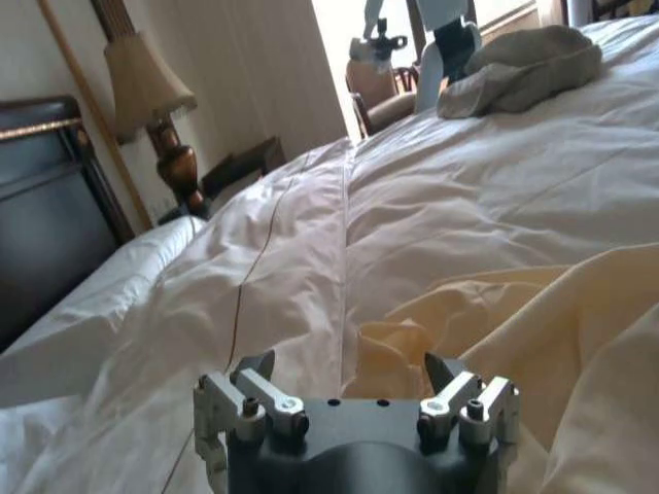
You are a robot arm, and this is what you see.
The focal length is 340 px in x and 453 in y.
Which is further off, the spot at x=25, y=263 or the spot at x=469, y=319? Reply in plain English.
The spot at x=25, y=263 sits farther back.
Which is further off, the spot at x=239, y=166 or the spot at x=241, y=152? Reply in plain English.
The spot at x=241, y=152 sits farther back.
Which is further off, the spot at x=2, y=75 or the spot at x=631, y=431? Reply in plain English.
The spot at x=2, y=75 sits farther back.
